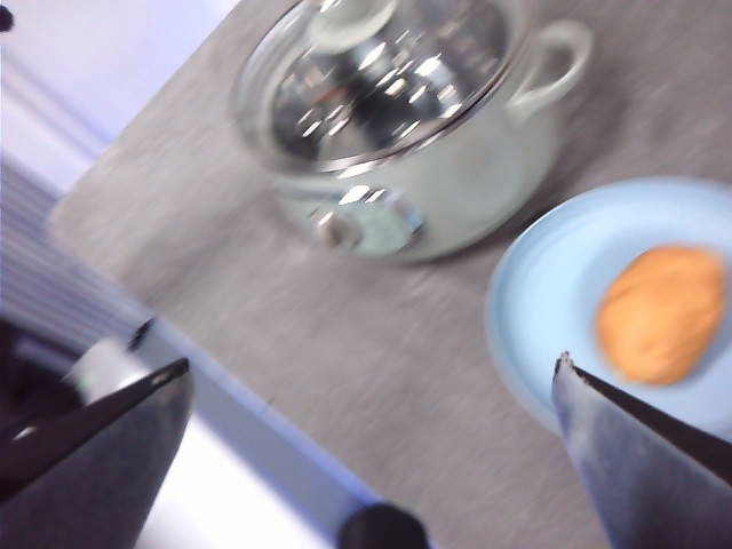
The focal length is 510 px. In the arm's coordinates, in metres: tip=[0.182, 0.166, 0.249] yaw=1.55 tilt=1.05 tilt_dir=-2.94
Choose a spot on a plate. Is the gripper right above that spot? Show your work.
Plate: at (553, 277)
Going straight down, the gripper lands at: (516, 538)
Gap right in the picture: about 0.057 m
Gap up in the picture: about 0.167 m
Picture right, in the arm's axes = (cos(yaw), sin(yaw)) = (cos(1.55), sin(1.55)) = (0.021, 1.000)
Picture up, in the arm's axes = (-sin(yaw), cos(yaw)) = (-1.000, 0.021)
Move = gap right * picture right + gap up * picture up = 0.057 * (0.021, 1.000) + 0.167 * (-1.000, 0.021) = (-0.166, 0.061) m
Target = tip + move = (0.182, 0.166) + (-0.166, 0.061) = (0.016, 0.227) m
Distance to move = sqrt((-0.166)^2 + 0.061^2) = 0.177 m
Lined up (within 0.02 m)? 0.177 >= 0.02, so no
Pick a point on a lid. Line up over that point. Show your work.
Lid: at (351, 82)
Going straight down, the gripper lands at: (516, 538)
Gap right in the picture: about -0.078 m
Gap up in the picture: about 0.373 m
Picture right, in the arm's axes = (cos(yaw), sin(yaw)) = (cos(1.55), sin(1.55)) = (0.021, 1.000)
Picture up, in the arm's axes = (-sin(yaw), cos(yaw)) = (-1.000, 0.021)
Move = gap right * picture right + gap up * picture up = -0.078 * (0.021, 1.000) + 0.373 * (-1.000, 0.021) = (-0.375, -0.070) m
Target = tip + move = (0.182, 0.166) + (-0.375, -0.070) = (-0.193, 0.096) m
Distance to move = sqrt((-0.375)^2 + (-0.070)^2) = 0.381 m
Lined up to begin with (within 0.02 m)? 0.381 >= 0.02, so no
